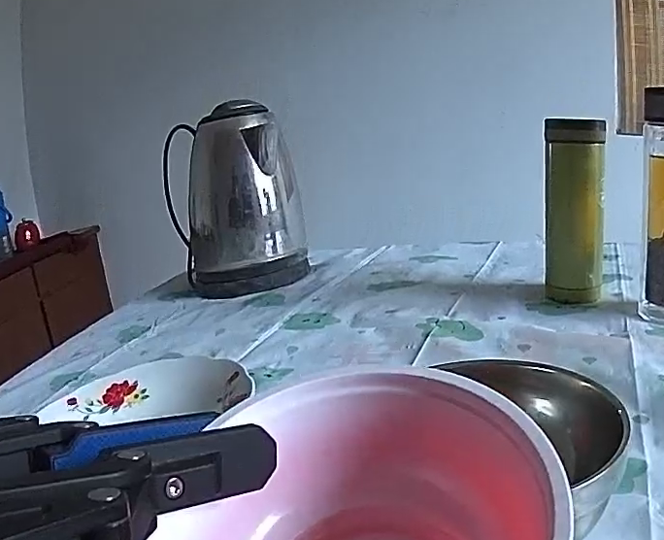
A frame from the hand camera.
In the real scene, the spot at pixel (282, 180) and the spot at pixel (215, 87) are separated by 1.6 metres, point to point.
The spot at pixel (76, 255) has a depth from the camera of 2.5 metres.
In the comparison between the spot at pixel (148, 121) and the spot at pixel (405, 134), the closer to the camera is the spot at pixel (405, 134).
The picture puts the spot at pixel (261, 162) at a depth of 0.8 metres.
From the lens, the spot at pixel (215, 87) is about 2.2 metres away.
